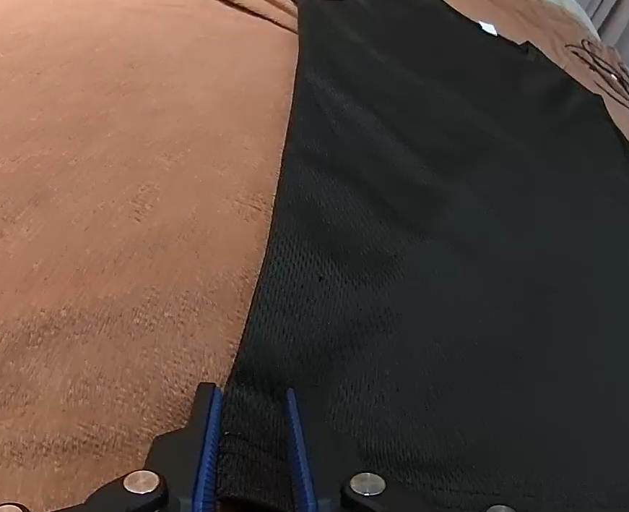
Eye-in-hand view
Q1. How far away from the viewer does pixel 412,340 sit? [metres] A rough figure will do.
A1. around 0.13 metres

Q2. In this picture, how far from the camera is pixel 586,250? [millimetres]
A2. around 227 millimetres

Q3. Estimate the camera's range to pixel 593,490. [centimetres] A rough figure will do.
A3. around 12 centimetres

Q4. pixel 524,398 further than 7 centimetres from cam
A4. yep

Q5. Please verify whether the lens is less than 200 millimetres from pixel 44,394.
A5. yep

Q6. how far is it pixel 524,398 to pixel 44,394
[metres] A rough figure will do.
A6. around 0.15 metres

